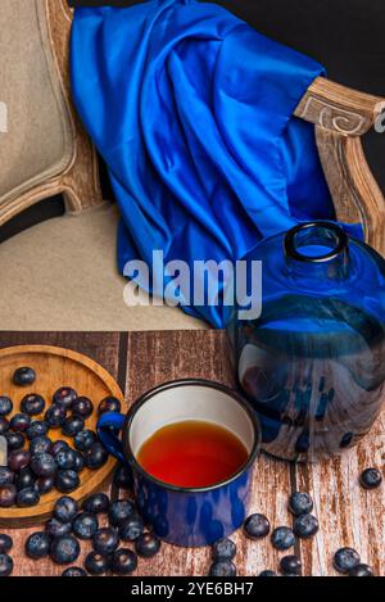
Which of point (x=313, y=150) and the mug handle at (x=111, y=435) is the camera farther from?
point (x=313, y=150)
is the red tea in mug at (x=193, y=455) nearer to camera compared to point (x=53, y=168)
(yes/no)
yes
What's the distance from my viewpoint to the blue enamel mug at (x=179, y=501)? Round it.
88 cm
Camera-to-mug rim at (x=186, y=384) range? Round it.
93 cm
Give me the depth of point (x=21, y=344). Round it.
103 cm
